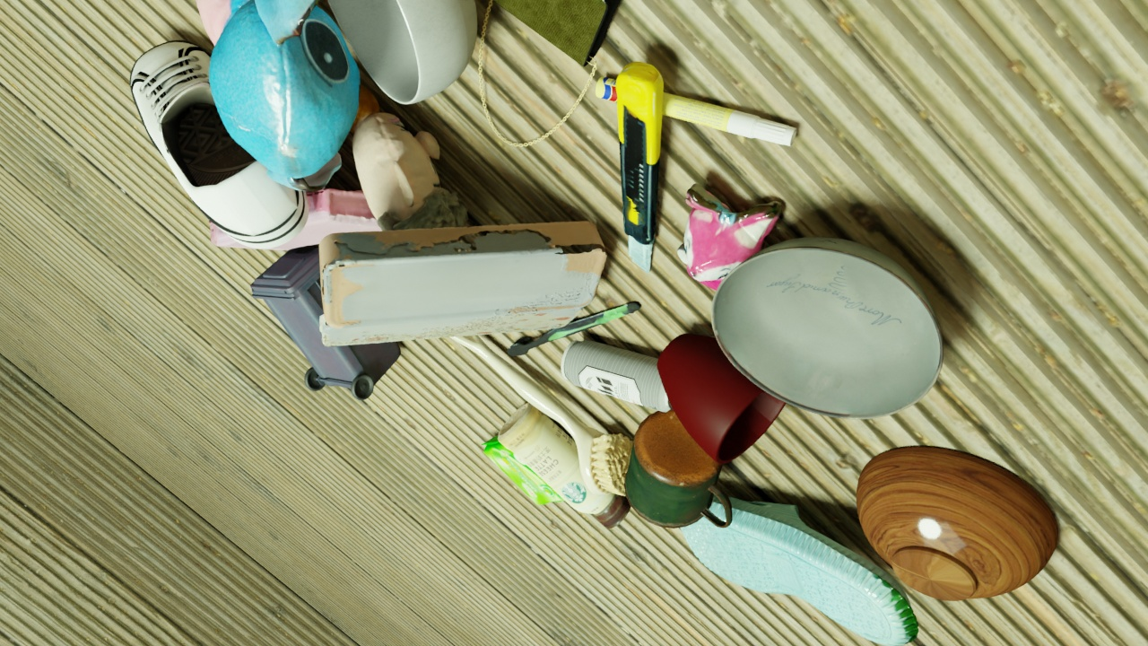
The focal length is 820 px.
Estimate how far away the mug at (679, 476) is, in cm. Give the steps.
Edges: (671, 411), (671, 527)
Actual size parallel to the image plane: about 10.6 cm
Size in pixels = 527 - 411 = 116 px
Depth = focal length * actual size / size in pixels = 820 * 10.6 / 116 = 74.9 cm
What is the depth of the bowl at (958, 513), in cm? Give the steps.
Edges: (859, 522), (1058, 522)
Actual size parallel to the image plane: about 15.4 cm
Size in pixels = 1058 - 859 = 199 px
Depth = focal length * actual size / size in pixels = 820 * 15.4 / 199 = 63.5 cm
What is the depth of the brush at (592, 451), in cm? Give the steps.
Edges: (452, 340), (629, 459)
Actual size parallel to the image plane: about 21.8 cm
Size in pixels = sqrt((629 - 452)^2 + (459 - 340)^2) = 213 px
Depth = focal length * actual size / size in pixels = 820 * 21.8 / 213 = 83.9 cm
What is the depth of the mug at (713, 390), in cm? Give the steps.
Edges: (662, 351), (757, 439)
Actual size parallel to the image plane: about 10.4 cm
Size in pixels = sqrt((757 - 662)^2 + (439 - 351)^2) = 129 px
Depth = focal length * actual size / size in pixels = 820 * 10.4 / 129 = 66.1 cm
